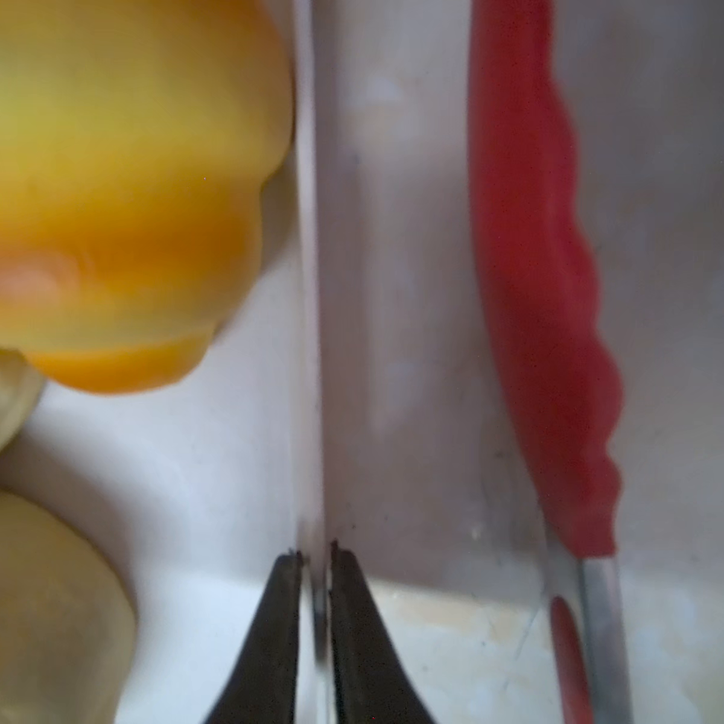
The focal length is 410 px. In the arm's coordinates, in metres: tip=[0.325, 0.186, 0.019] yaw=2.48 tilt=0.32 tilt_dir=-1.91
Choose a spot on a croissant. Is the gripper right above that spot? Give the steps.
Croissant: pixel (60, 142)
Spot straight below the gripper: (316, 567)
Gap right in the picture ≈ -0.030 m
Gap up in the picture ≈ 0.083 m
Picture right, in the arm's axes = (cos(yaw), sin(yaw)) = (cos(2.48), sin(2.48)) = (-0.789, 0.614)
Picture up, in the arm's axes = (-sin(yaw), cos(yaw)) = (-0.614, -0.789)
Move = gap right * picture right + gap up * picture up = -0.030 * (-0.789, 0.614) + 0.083 * (-0.614, -0.789) = (-0.027, -0.084) m
Target = tip + move = (0.325, 0.186) + (-0.027, -0.084) = (0.298, 0.102) m
Length of the move = sqrt((-0.027)^2 + (-0.084)^2) = 0.088 m
Lined up (within 0.02 m)? 0.088 >= 0.02, so no
